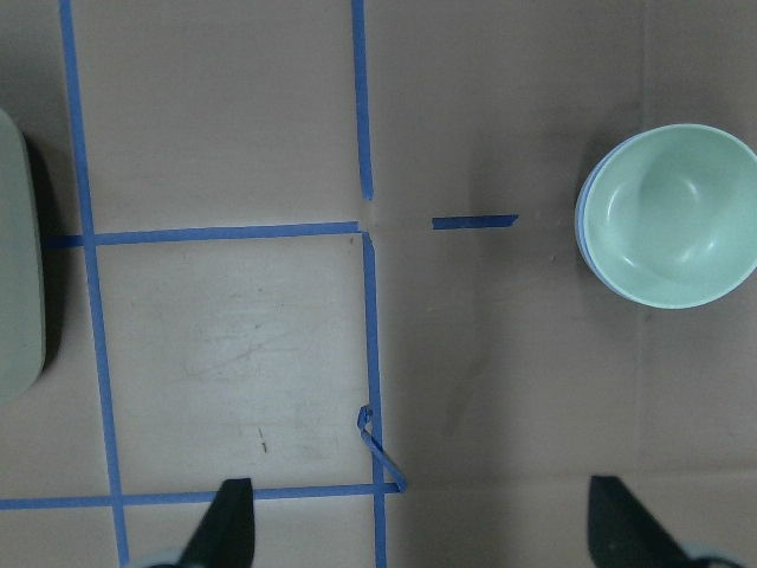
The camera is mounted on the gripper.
The gripper is lined up with the green bowl @ (x=672, y=214) once it moves 234 mm right and 85 mm up.
The remaining forward travel before the fingers are even with the green bowl @ (x=672, y=214) is 312 mm.
